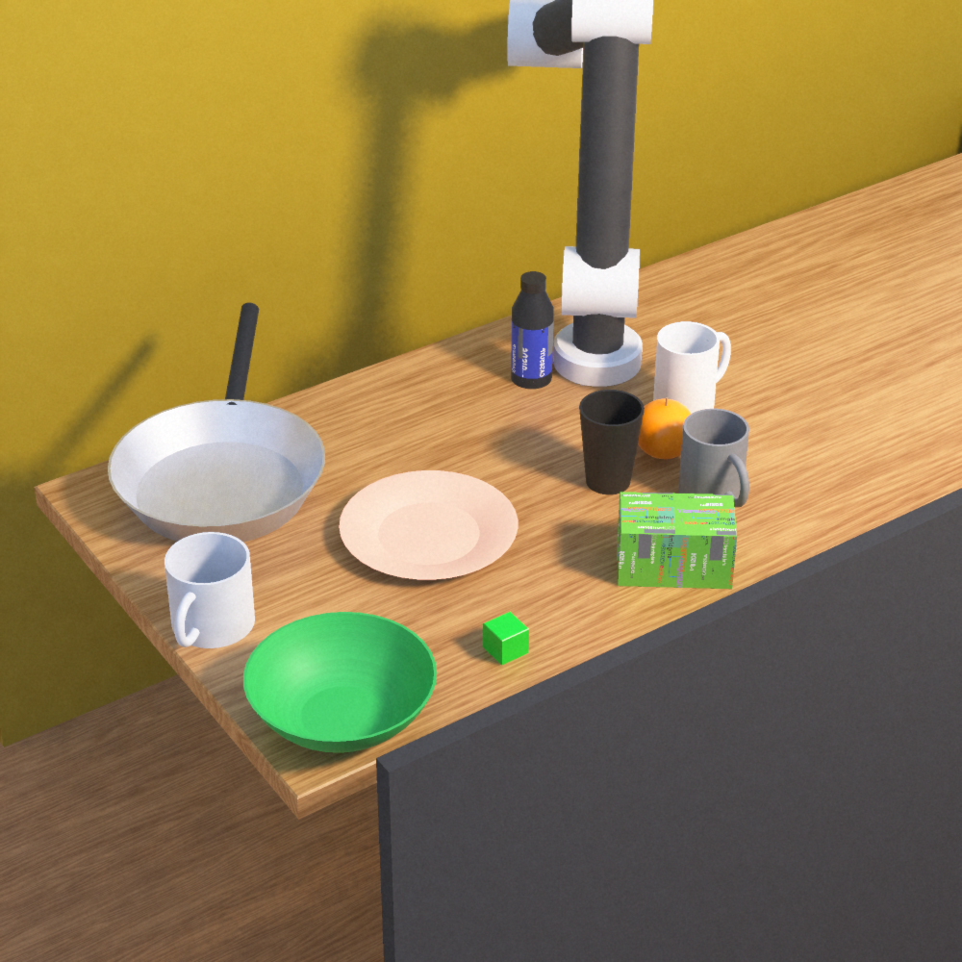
Question: The box at (676, 540) — depth? No need to be exact. Write numbers in words.
Answer: seven feet

Question: What's the distance from my viewpoint to the cup at (610, 439)? No need to be exact. Write numbers in words.
Answer: seven feet

Question: Give me the depth of the mug at (215, 602). No need to be exact. Write numbers in words.
Answer: seven feet

